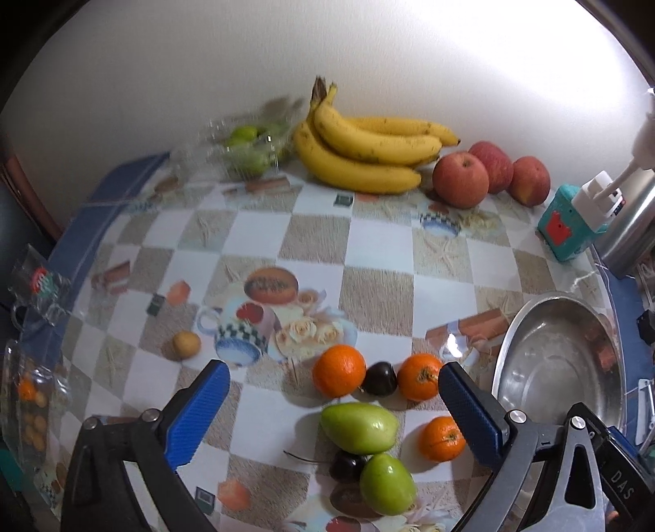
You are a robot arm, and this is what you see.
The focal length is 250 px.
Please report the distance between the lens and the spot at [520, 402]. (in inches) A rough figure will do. 7 in
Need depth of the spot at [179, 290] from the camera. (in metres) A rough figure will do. 0.24 m
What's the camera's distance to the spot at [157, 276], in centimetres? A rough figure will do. 25 cm
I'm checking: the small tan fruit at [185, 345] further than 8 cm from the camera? yes
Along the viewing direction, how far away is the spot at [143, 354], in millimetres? 201 mm
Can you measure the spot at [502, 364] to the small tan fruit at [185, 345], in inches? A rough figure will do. 10 in
